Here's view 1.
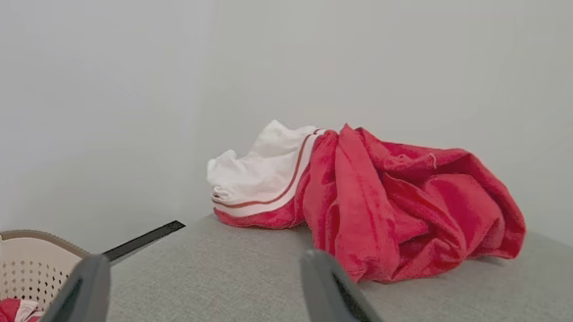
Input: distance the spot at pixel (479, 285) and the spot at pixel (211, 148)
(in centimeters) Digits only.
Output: 61.1
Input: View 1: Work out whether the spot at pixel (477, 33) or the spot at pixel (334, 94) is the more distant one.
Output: spot at pixel (334, 94)
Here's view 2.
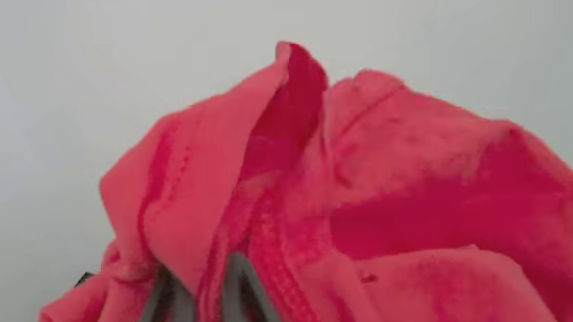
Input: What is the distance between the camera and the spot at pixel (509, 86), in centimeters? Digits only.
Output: 38.4
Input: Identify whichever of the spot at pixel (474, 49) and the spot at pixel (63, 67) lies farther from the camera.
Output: spot at pixel (63, 67)
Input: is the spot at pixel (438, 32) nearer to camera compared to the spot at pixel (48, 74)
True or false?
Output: true
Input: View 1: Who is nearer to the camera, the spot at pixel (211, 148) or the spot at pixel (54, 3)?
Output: spot at pixel (54, 3)
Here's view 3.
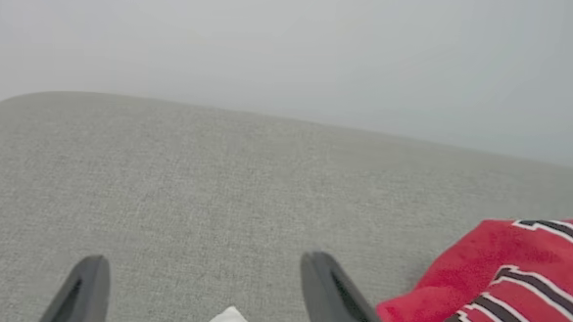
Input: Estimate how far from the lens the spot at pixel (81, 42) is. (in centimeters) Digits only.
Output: 57.7
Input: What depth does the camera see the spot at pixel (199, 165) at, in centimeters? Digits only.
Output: 36.8
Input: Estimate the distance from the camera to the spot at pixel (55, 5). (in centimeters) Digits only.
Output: 55.2
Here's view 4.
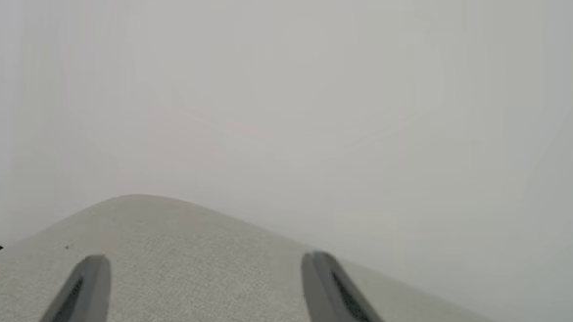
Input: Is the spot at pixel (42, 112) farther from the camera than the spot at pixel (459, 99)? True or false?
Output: true
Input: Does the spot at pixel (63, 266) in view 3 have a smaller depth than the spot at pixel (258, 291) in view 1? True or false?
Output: true
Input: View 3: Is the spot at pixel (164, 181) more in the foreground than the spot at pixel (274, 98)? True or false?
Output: true
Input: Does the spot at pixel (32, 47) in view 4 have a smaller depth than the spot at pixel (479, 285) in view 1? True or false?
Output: false
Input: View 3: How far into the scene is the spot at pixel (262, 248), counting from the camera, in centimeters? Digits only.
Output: 30.0
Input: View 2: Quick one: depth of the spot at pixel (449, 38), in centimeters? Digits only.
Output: 37.7
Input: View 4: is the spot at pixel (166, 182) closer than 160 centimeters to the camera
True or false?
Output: true
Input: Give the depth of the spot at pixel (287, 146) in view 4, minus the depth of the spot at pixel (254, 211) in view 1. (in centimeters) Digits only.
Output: 23.6
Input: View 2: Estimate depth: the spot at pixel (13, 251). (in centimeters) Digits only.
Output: 55.2
